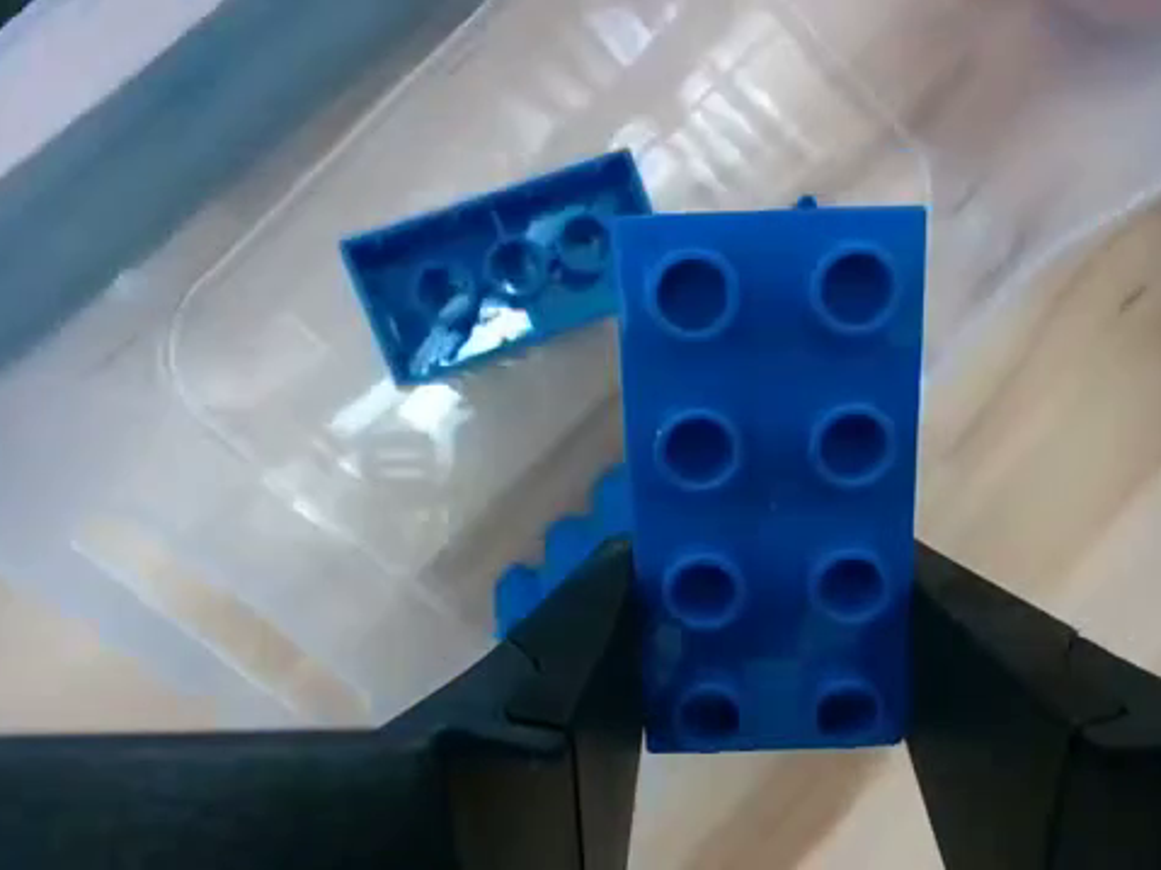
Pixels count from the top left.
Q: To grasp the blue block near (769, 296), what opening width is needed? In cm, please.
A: About 3.1 centimeters
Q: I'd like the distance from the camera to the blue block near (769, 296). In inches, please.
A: About 3.2 inches
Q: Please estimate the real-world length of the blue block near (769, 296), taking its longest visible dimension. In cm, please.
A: About 6.0 centimeters
